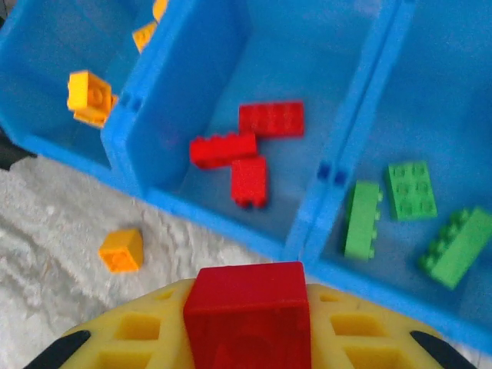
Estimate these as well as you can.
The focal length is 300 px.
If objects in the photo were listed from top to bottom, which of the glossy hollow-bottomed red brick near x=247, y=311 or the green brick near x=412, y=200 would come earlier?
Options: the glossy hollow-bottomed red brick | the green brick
the green brick

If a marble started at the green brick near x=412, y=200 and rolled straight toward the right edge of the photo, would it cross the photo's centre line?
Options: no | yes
no

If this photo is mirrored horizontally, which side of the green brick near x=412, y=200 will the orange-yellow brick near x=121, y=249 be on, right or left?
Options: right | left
right

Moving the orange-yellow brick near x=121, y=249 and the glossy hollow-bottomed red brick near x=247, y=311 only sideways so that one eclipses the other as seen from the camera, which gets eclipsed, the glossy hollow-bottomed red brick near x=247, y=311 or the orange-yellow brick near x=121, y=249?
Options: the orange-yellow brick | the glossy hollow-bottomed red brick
the orange-yellow brick

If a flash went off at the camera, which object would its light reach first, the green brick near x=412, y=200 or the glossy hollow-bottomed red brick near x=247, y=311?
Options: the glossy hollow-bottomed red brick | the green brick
the glossy hollow-bottomed red brick

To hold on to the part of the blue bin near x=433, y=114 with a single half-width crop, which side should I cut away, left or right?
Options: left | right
left

